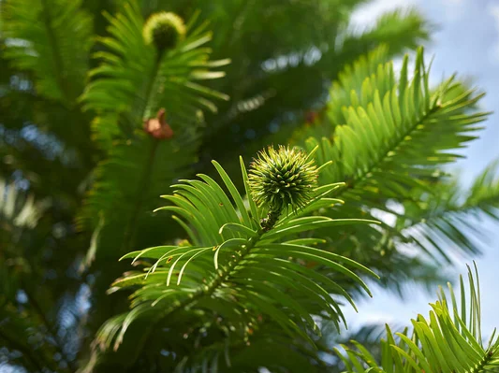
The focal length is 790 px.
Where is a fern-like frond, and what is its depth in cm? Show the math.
Pixel: (236, 266)
Edges: (114, 283), (374, 222)
Span in pixels = √((374 − 114)² + (283 − 222)²) = 267 px
True span ≈ 28.0 cm
Depth = focal length × true span ÷ span in pixels = 790 × 28.0 ÷ 267 = 82.8 cm
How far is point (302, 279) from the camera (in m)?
0.799
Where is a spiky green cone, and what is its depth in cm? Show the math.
Pixel: (282, 180)
Edges: (261, 224), (297, 150)
Span in pixels = √((297 − 261)² + (224 − 150)²) = 82 px
True span ≈ 7.9 cm
Depth = focal length × true span ÷ span in pixels = 790 × 7.9 ÷ 82 = 76.1 cm
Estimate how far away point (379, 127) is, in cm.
100.0
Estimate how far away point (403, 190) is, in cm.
103.7
